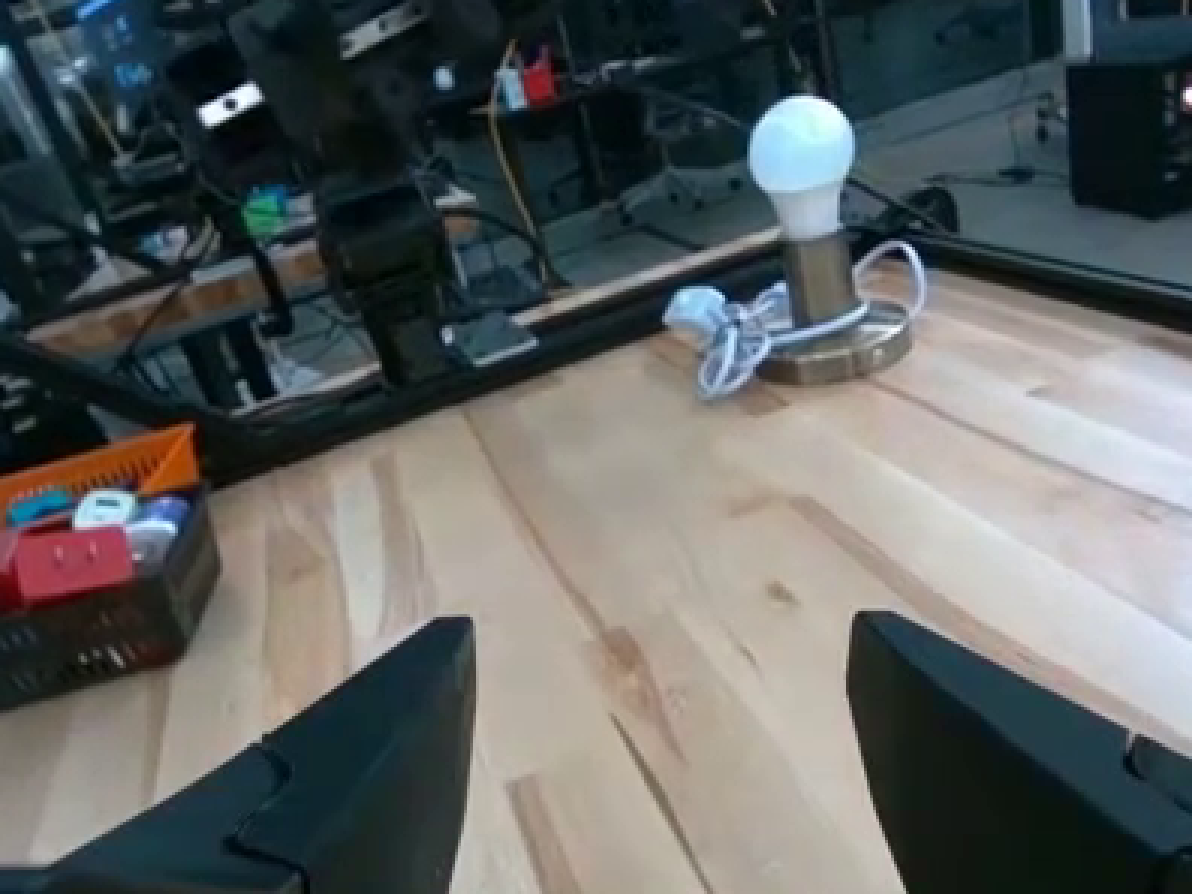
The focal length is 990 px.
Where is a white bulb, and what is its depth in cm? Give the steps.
Location: (799, 136)
Edge pixels: (800, 97), (800, 239)
Apparent span = 239 - 97 = 142 px
True span: about 8.2 cm
Distance = focal length * true span / apparent span = 990 * 8.2 / 142 = 57.2 cm
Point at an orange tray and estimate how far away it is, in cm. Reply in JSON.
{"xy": [152, 465], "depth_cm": 62.1}
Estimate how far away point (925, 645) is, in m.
0.09
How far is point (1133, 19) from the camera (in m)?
3.40
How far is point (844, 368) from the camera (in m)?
0.57
